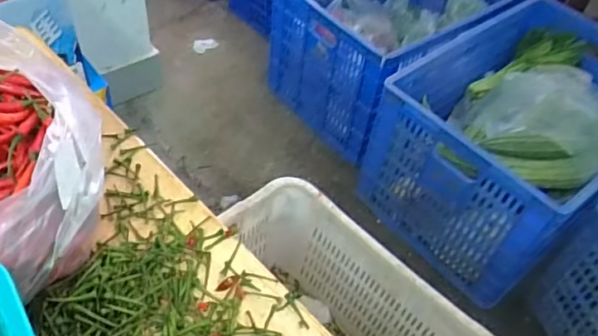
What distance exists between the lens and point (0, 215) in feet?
1.268

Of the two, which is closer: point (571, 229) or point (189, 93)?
point (571, 229)

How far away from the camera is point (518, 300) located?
136.5cm

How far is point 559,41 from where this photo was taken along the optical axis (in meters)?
1.585

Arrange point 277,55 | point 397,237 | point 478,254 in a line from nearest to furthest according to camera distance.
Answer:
point 478,254 < point 397,237 < point 277,55

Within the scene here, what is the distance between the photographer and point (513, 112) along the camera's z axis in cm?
143.4

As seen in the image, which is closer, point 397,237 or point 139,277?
point 139,277

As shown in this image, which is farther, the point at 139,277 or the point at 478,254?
the point at 478,254

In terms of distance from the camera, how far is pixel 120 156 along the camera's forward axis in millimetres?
582

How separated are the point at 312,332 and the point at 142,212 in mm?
204

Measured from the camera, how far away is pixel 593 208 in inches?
47.04

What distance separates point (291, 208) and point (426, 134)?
35.1cm

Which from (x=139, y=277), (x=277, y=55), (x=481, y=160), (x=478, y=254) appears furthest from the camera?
(x=277, y=55)

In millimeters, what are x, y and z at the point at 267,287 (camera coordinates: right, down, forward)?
(-30, 109, 498)

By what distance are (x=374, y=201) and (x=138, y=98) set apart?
83.9 cm

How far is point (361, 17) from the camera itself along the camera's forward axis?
1.652m

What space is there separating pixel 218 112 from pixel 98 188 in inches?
51.48

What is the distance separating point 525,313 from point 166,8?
166.5 cm

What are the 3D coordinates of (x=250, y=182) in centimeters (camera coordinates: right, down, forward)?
(-14.1, 4.1, 156.0)

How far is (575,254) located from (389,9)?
1.084m

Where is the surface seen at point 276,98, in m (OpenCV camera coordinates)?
(-0.077, -0.231, 1.779)

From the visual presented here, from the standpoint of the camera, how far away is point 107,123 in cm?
59.9

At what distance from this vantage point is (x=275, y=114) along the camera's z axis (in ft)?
5.675
